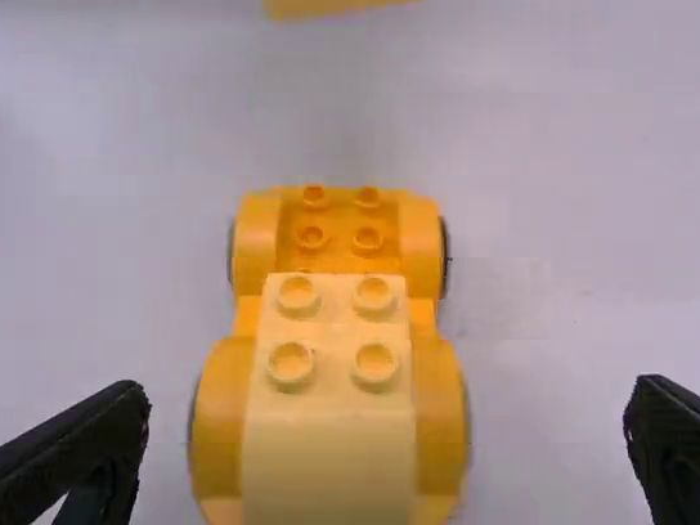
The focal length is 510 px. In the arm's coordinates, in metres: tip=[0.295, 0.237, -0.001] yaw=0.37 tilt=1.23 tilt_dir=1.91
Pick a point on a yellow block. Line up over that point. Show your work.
Yellow block: pixel (330, 451)
Spot straight below the gripper: (391, 407)
Gap right in the image ~ -0.011 m
Gap up in the image ~ -0.007 m
Image right, in the arm's axes = (cos(yaw), sin(yaw)) = (cos(0.37), sin(0.37)) = (0.932, 0.362)
Image up, in the arm's axes = (-sin(yaw), cos(yaw)) = (-0.362, 0.932)
Move = gap right * image right + gap up * image up = -0.011 * (0.932, 0.362) + (-0.007) * (-0.362, 0.932) = (-0.008, -0.011) m
Goal = tip + move = (0.295, 0.237) + (-0.008, -0.011) = (0.287, 0.226) m
Length of the move = sqrt((-0.008)**2 + (-0.011)**2) = 0.014 m
Already lined up (within 0.02 m)? 0.014 < 0.02, so yes
